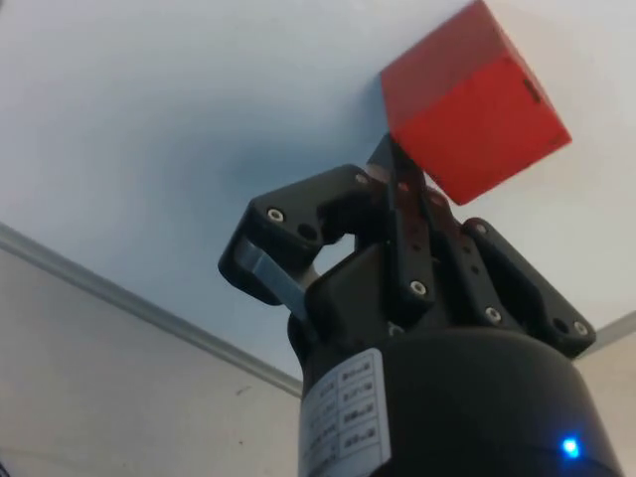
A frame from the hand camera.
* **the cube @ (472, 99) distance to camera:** 8 inches
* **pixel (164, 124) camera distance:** 11 inches
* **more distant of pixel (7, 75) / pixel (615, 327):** Pixel (615, 327)
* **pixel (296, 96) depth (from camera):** 11 inches
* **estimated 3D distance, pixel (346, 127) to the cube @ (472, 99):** 4 inches
